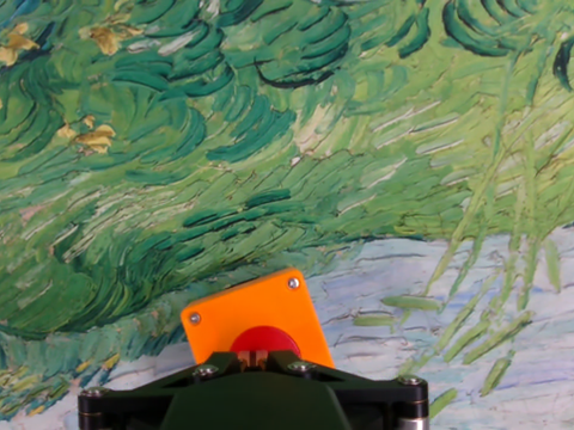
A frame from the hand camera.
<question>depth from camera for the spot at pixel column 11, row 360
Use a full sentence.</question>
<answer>From the viewpoint of this photo, the spot at pixel column 11, row 360 is 0.353 meters away.</answer>
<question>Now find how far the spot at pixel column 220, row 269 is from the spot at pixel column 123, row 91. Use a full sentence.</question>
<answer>The distance separating the spot at pixel column 123, row 91 and the spot at pixel column 220, row 269 is roughly 0.138 meters.</answer>
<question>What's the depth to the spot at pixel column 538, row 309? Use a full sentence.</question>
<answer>The z-distance from the camera to the spot at pixel column 538, row 309 is 0.373 meters.</answer>
